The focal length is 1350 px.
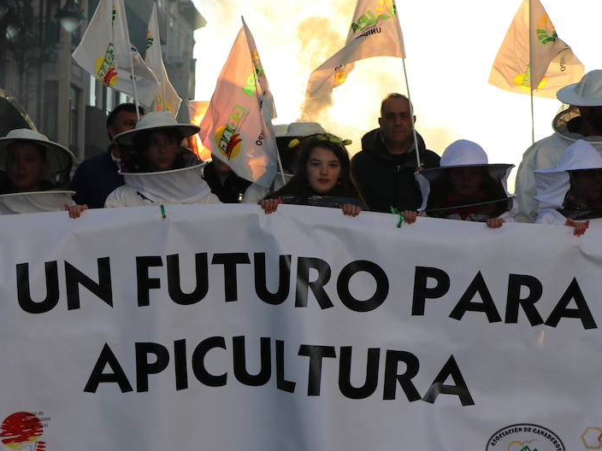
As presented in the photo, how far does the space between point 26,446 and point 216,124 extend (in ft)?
9.67

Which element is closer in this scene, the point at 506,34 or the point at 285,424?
the point at 285,424

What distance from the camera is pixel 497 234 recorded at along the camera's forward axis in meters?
6.33

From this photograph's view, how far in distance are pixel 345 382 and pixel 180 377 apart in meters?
0.76

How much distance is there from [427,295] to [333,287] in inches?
17.3

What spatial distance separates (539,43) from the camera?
30.0ft

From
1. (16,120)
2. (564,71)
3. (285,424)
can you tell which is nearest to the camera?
(285,424)

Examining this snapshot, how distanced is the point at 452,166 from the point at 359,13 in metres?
2.70

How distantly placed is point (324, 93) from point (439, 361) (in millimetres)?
3687

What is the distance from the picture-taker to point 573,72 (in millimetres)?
9375

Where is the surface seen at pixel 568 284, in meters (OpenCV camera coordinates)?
(1.23, 0.27, 6.23)

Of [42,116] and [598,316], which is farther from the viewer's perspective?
[42,116]

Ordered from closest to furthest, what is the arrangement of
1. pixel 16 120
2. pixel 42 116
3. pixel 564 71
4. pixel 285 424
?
1. pixel 285 424
2. pixel 564 71
3. pixel 16 120
4. pixel 42 116

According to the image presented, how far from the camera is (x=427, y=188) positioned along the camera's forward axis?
22.3 feet

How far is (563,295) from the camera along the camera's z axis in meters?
6.22

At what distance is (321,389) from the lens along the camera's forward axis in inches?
241

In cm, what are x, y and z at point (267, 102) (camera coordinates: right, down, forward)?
(-22, -80, 872)

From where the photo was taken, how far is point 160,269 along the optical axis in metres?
6.35

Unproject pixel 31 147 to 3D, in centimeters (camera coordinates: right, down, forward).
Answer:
(-142, -41, 706)

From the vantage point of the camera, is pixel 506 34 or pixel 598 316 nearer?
pixel 598 316

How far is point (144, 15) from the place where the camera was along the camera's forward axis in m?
57.3

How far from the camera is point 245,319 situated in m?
6.31

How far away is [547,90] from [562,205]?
2.94 m
